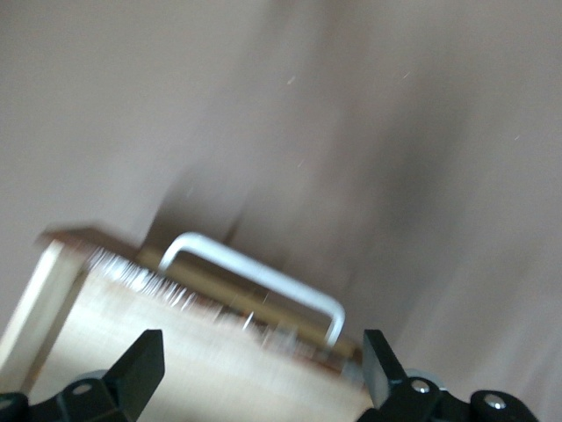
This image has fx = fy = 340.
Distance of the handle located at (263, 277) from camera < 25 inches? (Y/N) Y
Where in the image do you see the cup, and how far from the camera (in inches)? not in frame
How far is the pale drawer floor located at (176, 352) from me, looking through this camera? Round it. 13 inches
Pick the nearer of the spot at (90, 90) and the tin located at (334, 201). no tin in this image
